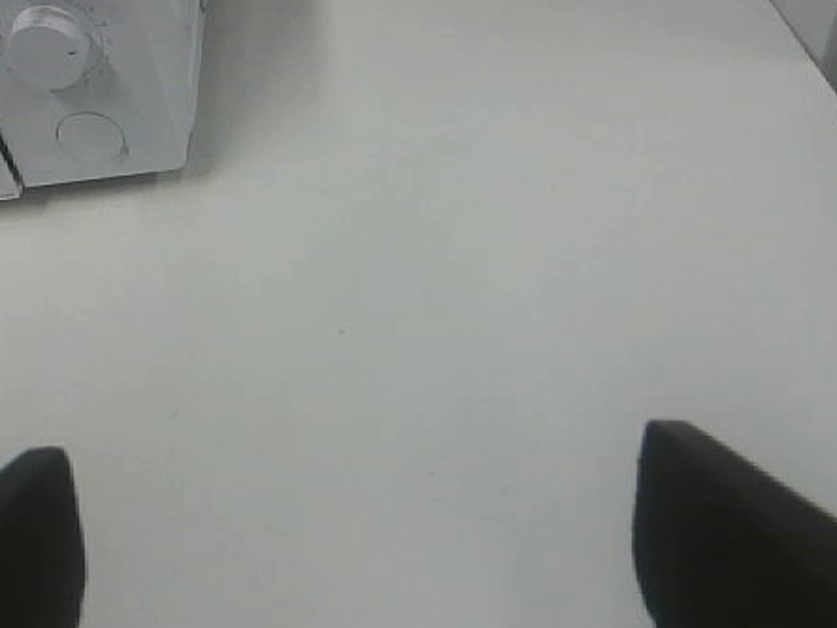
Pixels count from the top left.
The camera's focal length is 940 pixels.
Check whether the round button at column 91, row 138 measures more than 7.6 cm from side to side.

No

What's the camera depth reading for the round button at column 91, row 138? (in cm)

Roughly 49.1 cm

